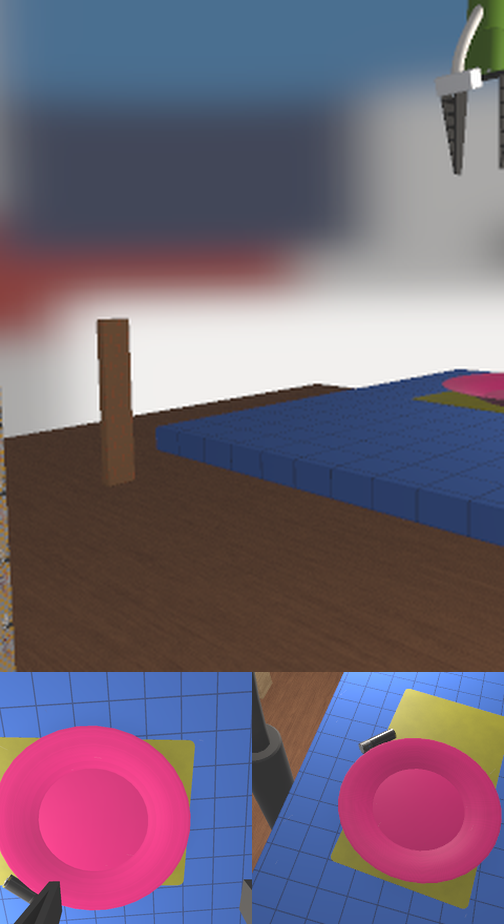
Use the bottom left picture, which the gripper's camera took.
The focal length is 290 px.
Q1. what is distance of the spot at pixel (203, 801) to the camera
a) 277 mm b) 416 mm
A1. b

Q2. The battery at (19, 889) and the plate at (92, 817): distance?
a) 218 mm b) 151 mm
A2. b

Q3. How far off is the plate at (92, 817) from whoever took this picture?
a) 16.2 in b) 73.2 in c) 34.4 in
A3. a

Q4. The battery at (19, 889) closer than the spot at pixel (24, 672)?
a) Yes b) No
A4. b

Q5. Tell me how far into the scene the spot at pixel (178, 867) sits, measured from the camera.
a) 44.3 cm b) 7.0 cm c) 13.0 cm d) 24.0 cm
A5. a

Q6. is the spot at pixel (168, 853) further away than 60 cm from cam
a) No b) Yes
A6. a

